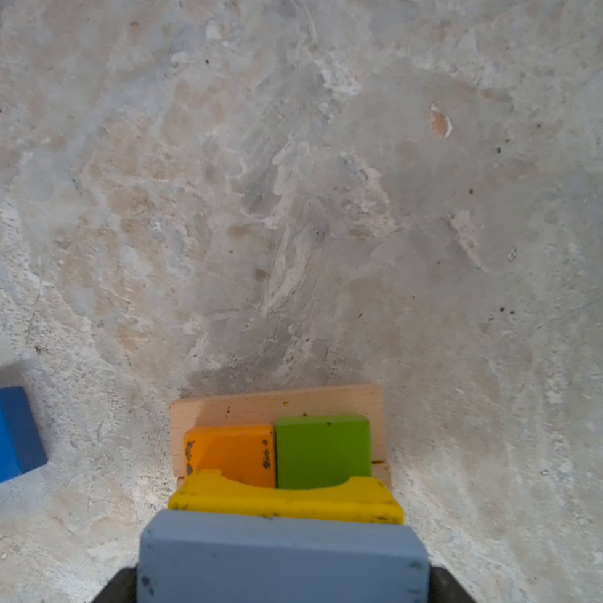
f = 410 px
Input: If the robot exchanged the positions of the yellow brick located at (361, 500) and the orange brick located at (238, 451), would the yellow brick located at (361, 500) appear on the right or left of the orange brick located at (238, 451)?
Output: Left.
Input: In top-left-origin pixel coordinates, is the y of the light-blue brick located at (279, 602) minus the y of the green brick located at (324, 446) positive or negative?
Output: Positive.
